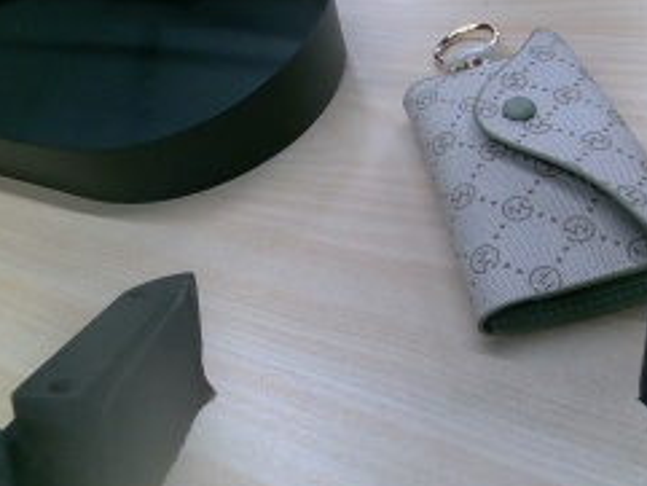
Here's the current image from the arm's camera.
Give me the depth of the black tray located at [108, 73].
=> 292 millimeters
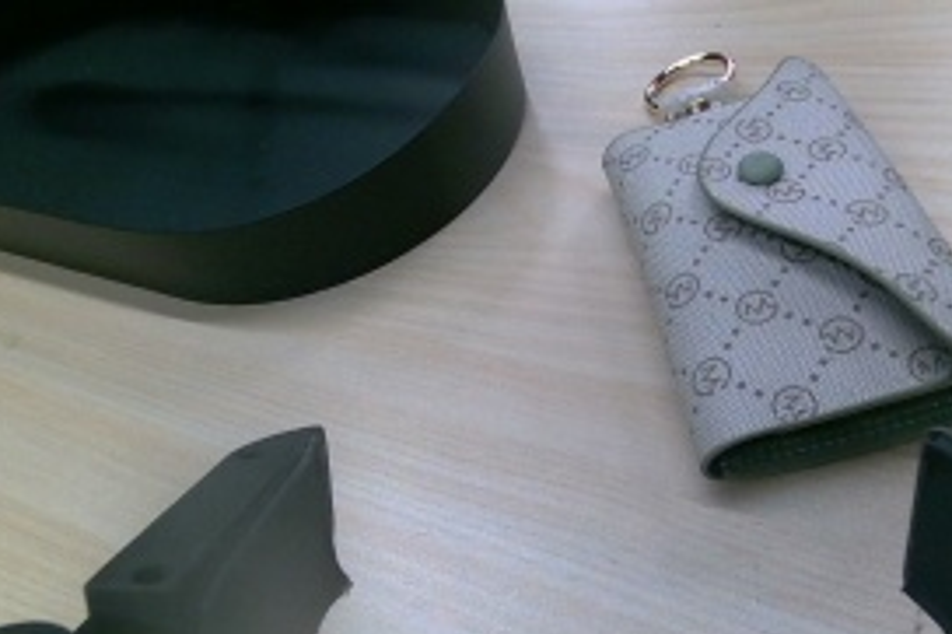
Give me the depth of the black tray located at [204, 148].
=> 278 millimeters
